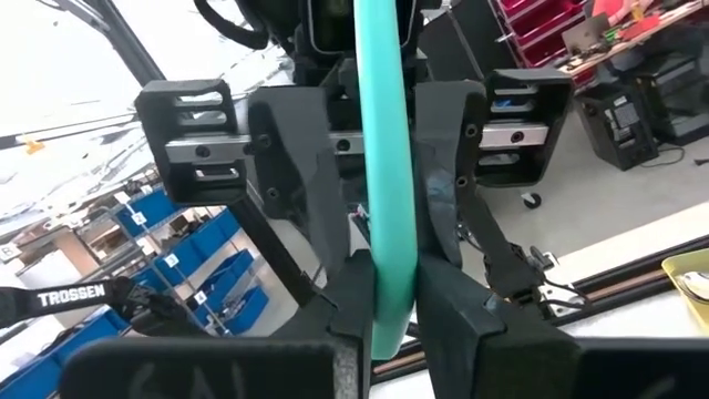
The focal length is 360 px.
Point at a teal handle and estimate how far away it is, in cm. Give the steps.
Pixel: (384, 120)
Edges: (367, 179), (412, 177)
Span in the image = √((412 − 367)² + (179 − 177)²) = 45 px
Physical span ≈ 1.2 cm
Depth = focal length × physical span ÷ span in the image = 360 × 1.2 ÷ 45 = 9.6 cm
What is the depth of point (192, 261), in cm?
354.4
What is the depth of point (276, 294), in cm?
401.6
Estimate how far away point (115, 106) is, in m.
3.525
